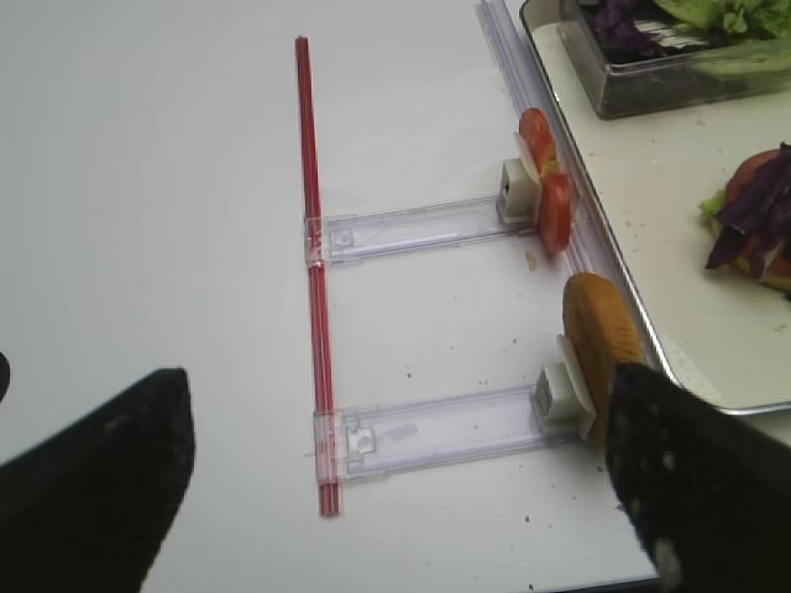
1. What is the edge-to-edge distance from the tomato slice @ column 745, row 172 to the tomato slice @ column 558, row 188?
0.10 m.
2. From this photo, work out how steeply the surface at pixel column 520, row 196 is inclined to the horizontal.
88 degrees.
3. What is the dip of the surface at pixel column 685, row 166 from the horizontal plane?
1 degree.
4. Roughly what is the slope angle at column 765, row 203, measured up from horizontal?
22 degrees.
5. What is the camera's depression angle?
59 degrees.
